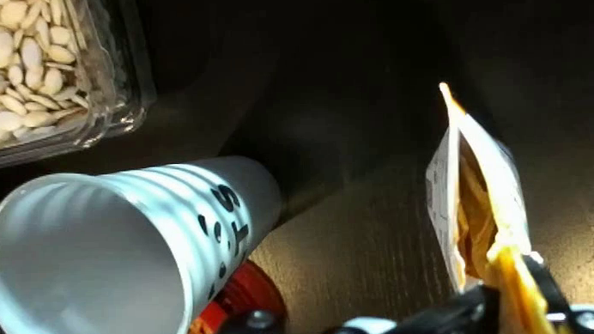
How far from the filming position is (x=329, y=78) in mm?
415

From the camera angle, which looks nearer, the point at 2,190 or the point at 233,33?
the point at 233,33

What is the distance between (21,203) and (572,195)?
30.4cm

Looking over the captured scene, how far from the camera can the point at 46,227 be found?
0.318m

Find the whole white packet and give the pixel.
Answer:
[507,186]

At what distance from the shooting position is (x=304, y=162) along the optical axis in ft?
1.413

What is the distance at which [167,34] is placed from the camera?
1.461 feet

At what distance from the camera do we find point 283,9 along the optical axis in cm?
41.8

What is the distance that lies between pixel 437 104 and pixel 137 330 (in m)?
0.220

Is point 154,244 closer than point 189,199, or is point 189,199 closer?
point 189,199

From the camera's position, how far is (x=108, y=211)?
344 millimetres

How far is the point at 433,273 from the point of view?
16.32 inches

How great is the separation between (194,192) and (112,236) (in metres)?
0.055

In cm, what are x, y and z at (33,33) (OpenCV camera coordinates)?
(-16.3, -8.2, 43.3)

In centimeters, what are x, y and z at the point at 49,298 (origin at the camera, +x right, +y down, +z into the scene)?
(-11.6, 6.3, 31.4)

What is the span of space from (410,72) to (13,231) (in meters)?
0.237

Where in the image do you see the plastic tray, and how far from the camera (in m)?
(116, 70), 0.425 m

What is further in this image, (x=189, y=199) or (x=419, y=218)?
(x=419, y=218)

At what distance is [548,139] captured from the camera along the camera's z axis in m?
0.378
